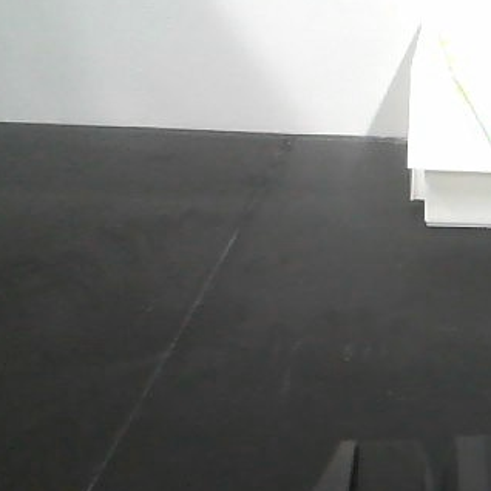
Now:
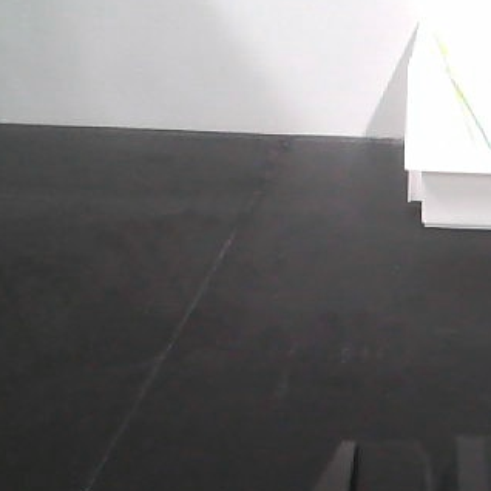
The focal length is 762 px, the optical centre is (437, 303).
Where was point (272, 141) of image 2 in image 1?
[275, 140]
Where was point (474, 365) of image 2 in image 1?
[476, 363]
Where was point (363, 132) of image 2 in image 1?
[366, 131]
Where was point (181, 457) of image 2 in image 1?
[185, 454]
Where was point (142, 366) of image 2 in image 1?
[146, 364]
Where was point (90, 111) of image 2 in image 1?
[93, 111]
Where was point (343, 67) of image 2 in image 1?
[345, 66]
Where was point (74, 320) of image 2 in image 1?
[78, 318]
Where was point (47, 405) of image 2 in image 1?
[51, 402]
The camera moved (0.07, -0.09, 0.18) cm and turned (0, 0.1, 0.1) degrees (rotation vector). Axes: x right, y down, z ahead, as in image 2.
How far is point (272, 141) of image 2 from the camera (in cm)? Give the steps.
Same point in image 1: (275, 140)
Lens distortion: small
With the camera's turn undone = (275, 140) rotated by (0, -0.1, -0.1) degrees = (273, 140)
Disparity in x = 273 - 272 = 1 px, too small to triangulate
Estimated depth: about 72.6 cm
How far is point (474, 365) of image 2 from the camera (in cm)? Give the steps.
Same point in image 1: (476, 363)
Lens distortion: small
With the camera's turn undone = (476, 363) rotated by (0, -0.1, -0.1) degrees = (475, 363)
Disparity in y = 363 - 365 = -2 px, too small to triangulate
Estimated depth: about 41.5 cm
